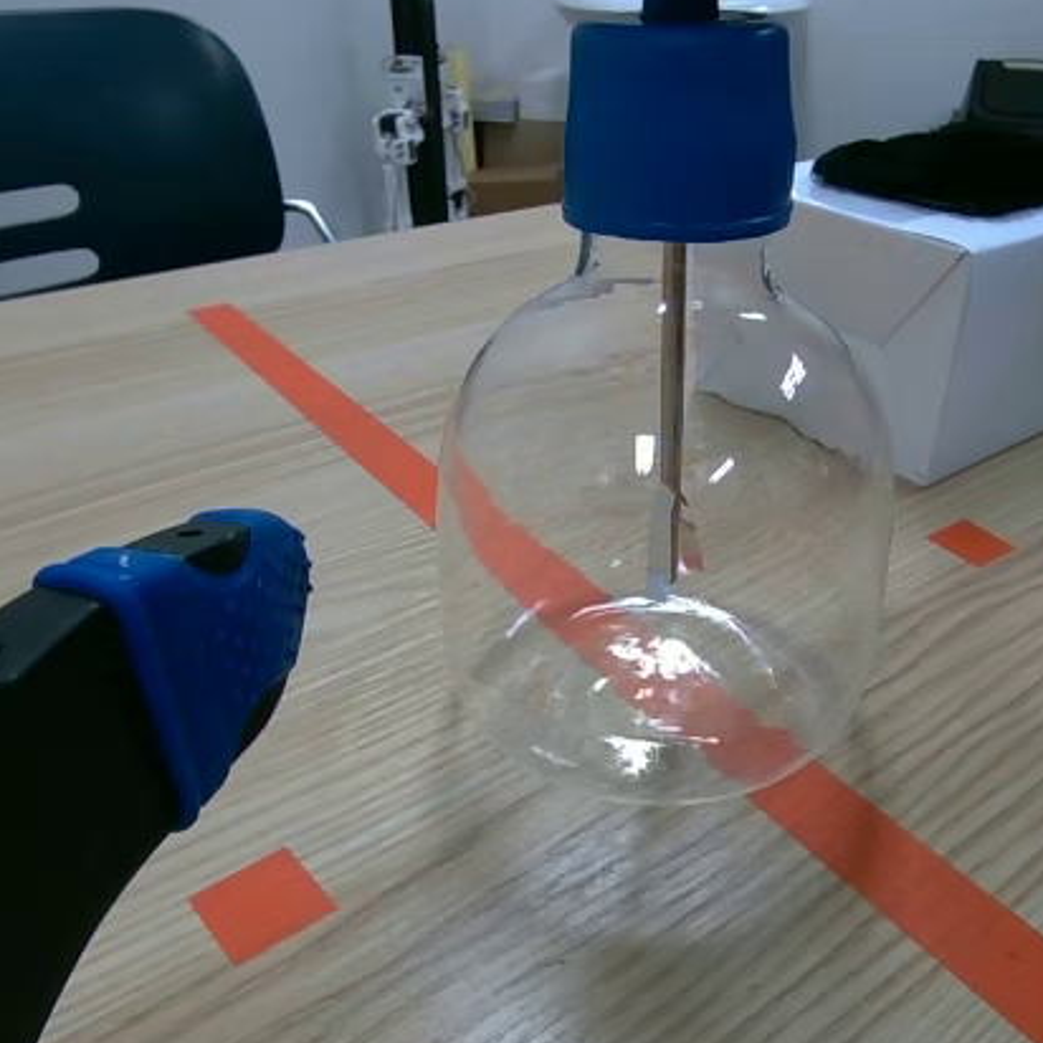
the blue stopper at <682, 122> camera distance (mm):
152
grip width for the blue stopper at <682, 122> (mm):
36
